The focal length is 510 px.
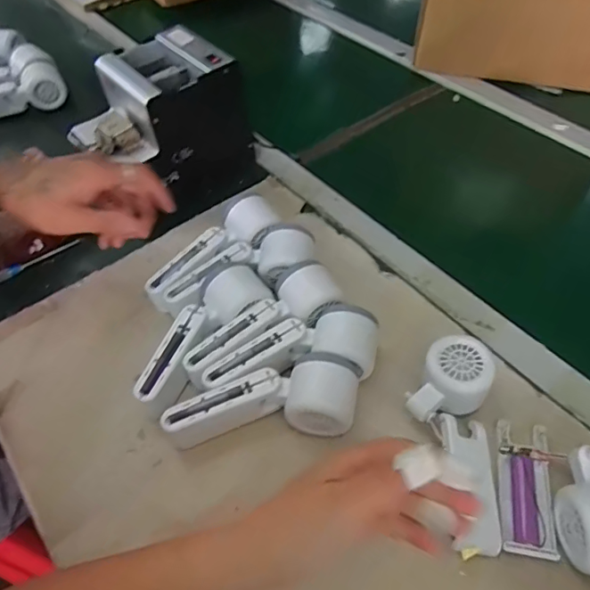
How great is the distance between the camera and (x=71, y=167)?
1.571 feet

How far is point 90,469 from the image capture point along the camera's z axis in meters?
0.44

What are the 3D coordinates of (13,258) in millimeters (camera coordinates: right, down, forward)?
(-322, -41, 587)

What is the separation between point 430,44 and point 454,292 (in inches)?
17.38

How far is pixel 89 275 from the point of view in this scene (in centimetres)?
57.9

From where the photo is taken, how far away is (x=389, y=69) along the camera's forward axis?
1.57 m

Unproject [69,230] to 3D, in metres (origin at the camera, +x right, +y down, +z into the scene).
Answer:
(-0.210, -0.060, 0.477)

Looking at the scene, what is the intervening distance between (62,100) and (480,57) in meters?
0.65

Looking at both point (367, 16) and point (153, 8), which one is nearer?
point (153, 8)

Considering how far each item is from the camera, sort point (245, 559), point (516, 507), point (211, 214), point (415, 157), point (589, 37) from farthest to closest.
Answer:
1. point (415, 157)
2. point (589, 37)
3. point (211, 214)
4. point (516, 507)
5. point (245, 559)

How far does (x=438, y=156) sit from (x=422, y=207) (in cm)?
10.8

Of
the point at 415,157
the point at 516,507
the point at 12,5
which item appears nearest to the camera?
the point at 516,507

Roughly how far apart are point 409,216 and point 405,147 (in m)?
0.14

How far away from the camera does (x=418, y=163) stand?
3.335 ft

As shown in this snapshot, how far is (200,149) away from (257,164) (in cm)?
9.1

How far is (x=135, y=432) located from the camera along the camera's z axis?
1.507 feet

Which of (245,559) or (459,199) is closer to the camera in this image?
(245,559)

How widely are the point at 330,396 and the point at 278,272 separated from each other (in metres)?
0.15

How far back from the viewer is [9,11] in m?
1.28

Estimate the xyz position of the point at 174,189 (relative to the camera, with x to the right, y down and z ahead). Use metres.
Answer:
(-0.145, -0.127, 0.612)

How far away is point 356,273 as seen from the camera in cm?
53.9

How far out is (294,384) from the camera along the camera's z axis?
43.5 centimetres

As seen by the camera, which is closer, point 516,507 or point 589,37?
point 516,507
